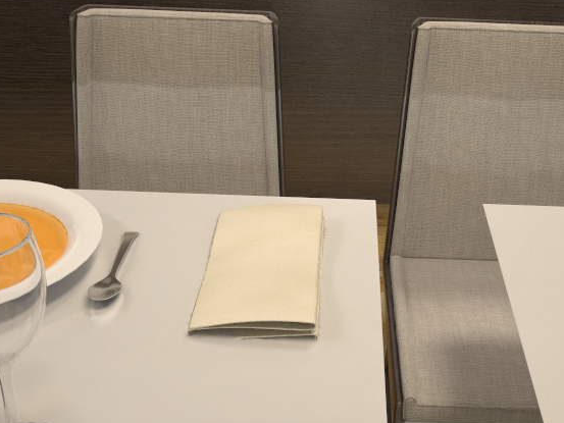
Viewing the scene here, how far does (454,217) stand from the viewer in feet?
5.54

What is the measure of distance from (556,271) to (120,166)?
88 centimetres

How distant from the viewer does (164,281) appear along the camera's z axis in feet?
3.60

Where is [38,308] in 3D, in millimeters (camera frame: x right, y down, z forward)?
(-197, 78, 753)

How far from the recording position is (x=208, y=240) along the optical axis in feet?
3.89

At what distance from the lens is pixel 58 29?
2704 mm

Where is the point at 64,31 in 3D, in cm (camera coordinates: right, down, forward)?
(-64, -53, 270)

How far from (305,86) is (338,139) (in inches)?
7.9

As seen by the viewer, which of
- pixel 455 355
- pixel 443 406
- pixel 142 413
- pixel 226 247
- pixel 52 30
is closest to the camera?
pixel 142 413

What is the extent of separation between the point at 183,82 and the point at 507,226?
68cm

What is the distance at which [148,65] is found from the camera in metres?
1.61

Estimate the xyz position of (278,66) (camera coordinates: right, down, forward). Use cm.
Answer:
(-1, -26, 160)

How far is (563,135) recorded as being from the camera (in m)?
1.62

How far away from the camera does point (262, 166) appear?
5.52 feet

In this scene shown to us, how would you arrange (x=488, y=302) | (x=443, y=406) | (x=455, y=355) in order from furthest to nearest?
1. (x=488, y=302)
2. (x=455, y=355)
3. (x=443, y=406)

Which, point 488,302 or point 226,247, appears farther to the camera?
point 488,302

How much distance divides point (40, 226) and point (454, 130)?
78 centimetres

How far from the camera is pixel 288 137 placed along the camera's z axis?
2.82 meters

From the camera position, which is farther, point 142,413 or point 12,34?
point 12,34

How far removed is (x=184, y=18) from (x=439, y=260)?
654 mm

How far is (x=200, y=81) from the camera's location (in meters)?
1.62

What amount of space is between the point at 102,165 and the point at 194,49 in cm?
29

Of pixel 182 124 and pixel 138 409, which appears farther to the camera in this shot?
pixel 182 124
